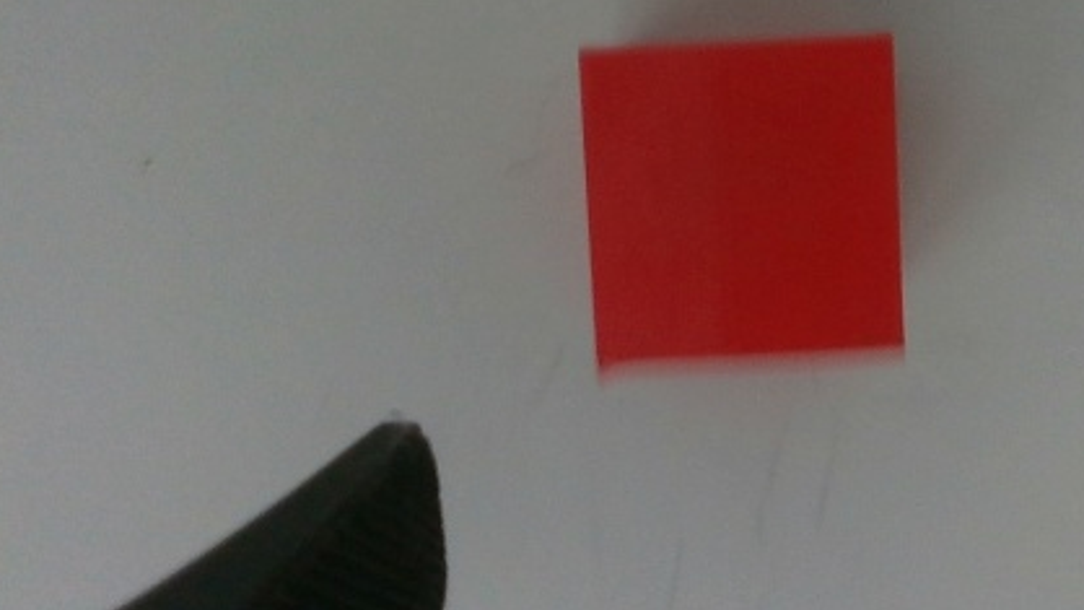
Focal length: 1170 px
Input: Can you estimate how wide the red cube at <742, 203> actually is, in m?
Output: Looks like 0.047 m.
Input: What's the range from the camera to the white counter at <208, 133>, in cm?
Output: That's 23.3 cm.
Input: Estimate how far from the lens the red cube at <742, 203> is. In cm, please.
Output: It's 17.4 cm away.
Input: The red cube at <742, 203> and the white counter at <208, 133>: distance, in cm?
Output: I get 12.0 cm.
